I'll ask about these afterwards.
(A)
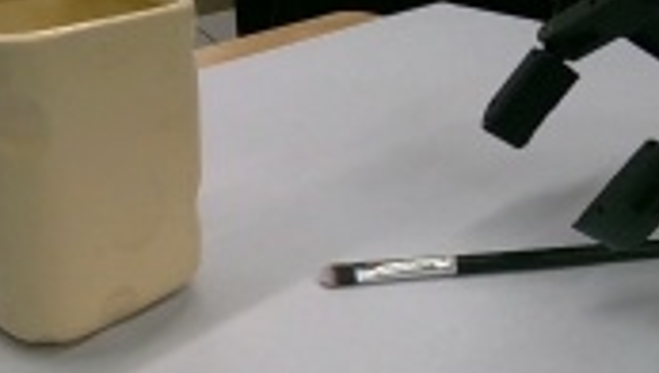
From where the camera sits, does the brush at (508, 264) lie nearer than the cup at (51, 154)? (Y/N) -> N.
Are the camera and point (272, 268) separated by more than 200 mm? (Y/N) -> Y.
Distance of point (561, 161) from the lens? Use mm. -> 448
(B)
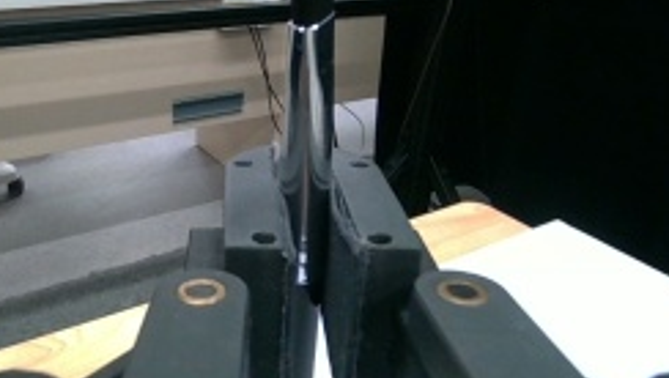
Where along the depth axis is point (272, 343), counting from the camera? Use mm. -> 85
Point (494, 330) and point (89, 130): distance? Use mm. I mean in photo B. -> 1489
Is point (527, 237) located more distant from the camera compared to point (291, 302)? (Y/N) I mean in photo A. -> Y.
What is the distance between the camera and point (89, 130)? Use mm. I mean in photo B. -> 1410
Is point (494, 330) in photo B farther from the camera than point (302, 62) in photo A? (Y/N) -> N.
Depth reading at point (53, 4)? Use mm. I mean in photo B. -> 1154
